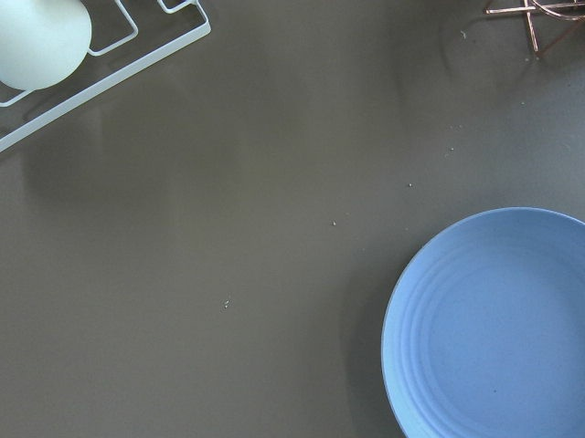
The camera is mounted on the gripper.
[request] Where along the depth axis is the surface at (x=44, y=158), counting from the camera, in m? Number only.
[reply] 0.358
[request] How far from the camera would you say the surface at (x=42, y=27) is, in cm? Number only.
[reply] 25.6
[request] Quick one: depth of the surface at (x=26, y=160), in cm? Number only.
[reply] 35.7
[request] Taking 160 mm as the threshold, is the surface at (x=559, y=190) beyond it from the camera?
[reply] Yes
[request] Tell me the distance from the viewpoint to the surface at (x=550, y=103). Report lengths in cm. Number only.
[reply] 37.6
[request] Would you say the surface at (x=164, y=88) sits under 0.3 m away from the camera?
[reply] No
